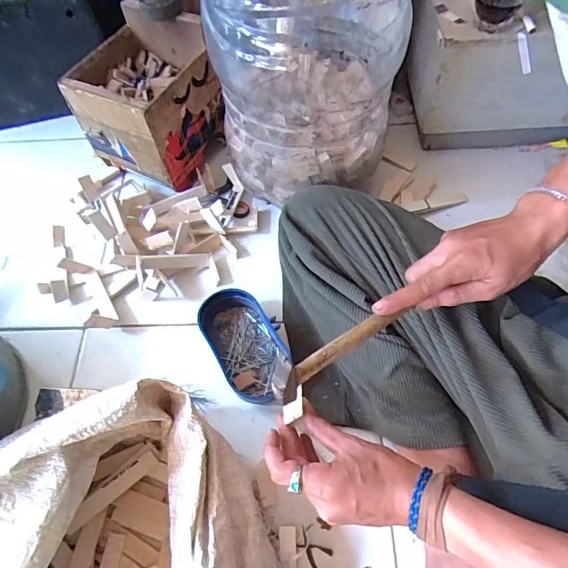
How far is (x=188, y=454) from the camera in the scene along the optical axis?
0.384 metres

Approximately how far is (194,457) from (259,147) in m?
0.383

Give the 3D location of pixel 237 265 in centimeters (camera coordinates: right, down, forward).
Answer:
(-7.1, -2.9, 61.3)

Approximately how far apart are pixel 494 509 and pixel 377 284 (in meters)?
0.236

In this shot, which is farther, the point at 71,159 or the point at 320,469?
the point at 71,159

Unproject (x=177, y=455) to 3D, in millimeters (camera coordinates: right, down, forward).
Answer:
(-103, 166, 392)

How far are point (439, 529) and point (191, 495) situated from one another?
21.1cm

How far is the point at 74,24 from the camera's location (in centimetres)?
65.3

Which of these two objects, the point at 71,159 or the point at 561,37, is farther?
the point at 71,159

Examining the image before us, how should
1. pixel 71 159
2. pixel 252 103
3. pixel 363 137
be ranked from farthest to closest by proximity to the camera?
pixel 71 159 → pixel 363 137 → pixel 252 103

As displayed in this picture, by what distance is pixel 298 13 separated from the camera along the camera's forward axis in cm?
58.2

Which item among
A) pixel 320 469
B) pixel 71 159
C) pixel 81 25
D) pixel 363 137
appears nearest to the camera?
pixel 320 469

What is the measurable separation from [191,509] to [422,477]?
0.660ft

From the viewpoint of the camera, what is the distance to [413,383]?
1.471 ft

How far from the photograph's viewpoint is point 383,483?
34.1cm

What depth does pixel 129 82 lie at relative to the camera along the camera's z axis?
61.9cm

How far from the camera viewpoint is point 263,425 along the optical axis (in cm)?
50.6

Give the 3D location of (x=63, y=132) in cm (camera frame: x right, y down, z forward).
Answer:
(-40.2, -27.7, 74.0)

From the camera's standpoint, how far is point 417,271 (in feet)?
1.330

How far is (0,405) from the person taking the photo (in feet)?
1.548

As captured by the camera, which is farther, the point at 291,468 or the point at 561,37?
the point at 561,37

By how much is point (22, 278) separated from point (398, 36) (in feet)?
2.045

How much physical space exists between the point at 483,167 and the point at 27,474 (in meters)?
0.757
